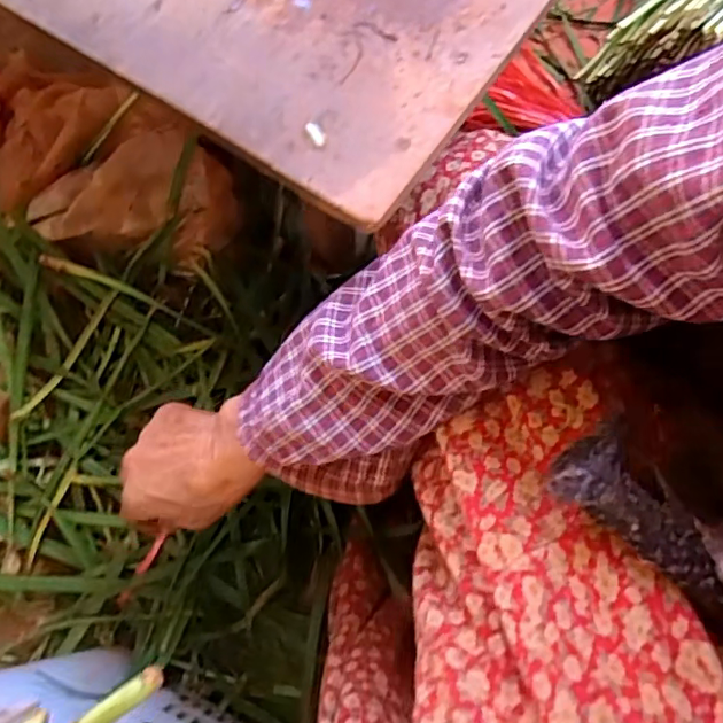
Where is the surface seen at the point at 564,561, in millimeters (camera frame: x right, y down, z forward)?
(90, 85, 301)

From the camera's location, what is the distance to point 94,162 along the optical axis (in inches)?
26.16

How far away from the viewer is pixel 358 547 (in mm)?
536

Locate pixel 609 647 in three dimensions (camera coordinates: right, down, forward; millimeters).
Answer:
(99, 110, 276)

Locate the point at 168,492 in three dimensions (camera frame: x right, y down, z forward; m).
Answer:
(-0.123, 0.079, 0.440)

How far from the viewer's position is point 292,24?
1.252ft

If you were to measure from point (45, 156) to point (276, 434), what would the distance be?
0.444m

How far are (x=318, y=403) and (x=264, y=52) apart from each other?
0.712ft

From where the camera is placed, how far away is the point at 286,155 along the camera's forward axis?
0.350m

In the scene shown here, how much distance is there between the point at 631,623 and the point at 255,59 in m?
0.352

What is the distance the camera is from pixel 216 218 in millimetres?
661

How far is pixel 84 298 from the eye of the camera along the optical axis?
64.1cm

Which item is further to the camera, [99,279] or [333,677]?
[99,279]

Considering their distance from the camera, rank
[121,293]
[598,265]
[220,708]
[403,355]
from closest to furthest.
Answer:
1. [598,265]
2. [403,355]
3. [220,708]
4. [121,293]

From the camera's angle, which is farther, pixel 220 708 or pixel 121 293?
pixel 121 293

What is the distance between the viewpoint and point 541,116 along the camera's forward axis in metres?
0.754

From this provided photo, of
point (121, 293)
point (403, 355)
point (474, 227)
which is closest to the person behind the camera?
point (474, 227)

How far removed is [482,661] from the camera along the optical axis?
0.297 metres

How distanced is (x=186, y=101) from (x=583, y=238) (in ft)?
0.803

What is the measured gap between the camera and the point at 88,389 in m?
0.621

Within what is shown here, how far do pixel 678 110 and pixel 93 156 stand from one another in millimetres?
609

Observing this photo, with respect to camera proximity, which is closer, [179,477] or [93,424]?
[179,477]

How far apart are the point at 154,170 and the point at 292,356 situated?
1.152 feet
